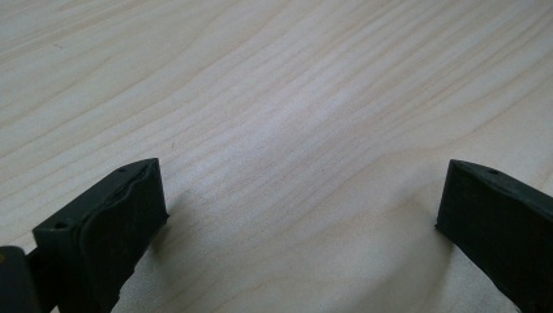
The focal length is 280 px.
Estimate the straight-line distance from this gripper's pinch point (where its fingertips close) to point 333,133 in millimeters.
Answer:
21

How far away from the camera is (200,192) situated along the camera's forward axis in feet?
0.341

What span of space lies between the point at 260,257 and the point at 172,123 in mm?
64

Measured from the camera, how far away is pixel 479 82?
0.124m

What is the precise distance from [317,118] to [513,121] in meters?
0.080

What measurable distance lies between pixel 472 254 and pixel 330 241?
0.132 feet

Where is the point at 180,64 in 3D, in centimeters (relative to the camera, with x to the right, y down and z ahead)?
(-4.4, -4.2, 12.9)

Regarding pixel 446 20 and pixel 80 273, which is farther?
pixel 446 20

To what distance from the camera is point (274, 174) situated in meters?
0.107

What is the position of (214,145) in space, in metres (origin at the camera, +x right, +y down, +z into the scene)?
(-0.024, -0.004, 0.112)

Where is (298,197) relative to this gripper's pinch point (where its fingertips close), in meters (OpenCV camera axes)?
(-0.002, 0.007, -0.011)

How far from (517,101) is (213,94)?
0.130 m

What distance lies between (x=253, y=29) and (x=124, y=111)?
71 mm

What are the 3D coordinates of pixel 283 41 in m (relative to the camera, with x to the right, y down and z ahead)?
(0.003, -0.055, 0.135)

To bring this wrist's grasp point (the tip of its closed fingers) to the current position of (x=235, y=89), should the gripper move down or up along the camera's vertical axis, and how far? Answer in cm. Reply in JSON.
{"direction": "up", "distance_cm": 3.7}

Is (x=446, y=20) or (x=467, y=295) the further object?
(x=446, y=20)

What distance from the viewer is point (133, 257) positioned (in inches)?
2.74

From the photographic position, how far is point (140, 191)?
2.85 inches

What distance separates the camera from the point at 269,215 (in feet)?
0.328

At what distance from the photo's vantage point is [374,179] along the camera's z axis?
0.346 feet

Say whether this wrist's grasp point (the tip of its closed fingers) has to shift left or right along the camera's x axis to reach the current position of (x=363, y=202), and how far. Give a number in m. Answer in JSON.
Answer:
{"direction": "right", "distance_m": 0.021}

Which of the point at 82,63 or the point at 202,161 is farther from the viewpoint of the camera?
the point at 82,63

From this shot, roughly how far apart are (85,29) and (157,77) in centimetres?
5.1

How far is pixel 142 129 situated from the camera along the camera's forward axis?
0.115m

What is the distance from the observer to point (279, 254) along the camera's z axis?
9.4 cm

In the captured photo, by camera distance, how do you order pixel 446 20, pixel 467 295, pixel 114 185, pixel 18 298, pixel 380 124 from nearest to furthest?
pixel 18 298 < pixel 114 185 < pixel 467 295 < pixel 380 124 < pixel 446 20

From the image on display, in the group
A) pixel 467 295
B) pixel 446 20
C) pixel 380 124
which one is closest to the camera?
pixel 467 295
